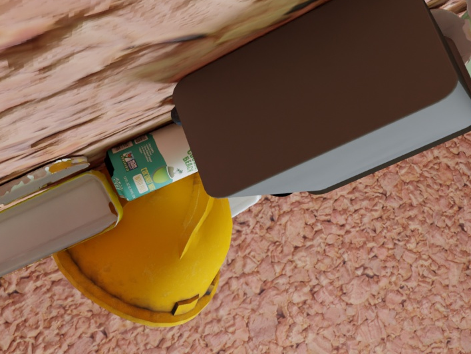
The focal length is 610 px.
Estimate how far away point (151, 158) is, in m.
0.585
